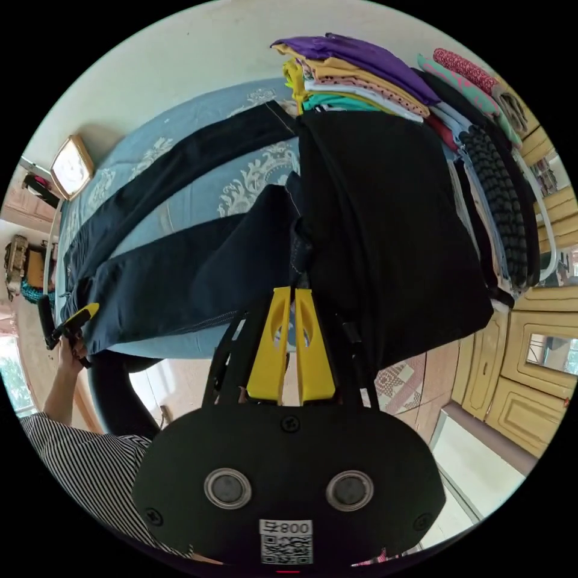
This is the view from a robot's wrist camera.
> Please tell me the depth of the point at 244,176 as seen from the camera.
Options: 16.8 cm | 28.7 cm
28.7 cm
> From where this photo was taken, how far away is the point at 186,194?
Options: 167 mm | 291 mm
291 mm
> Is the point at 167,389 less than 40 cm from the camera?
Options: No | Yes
No
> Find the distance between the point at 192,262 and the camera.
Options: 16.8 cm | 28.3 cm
28.3 cm
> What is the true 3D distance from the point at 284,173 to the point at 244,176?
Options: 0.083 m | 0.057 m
0.083 m
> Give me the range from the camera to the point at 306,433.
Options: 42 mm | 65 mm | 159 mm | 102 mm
42 mm
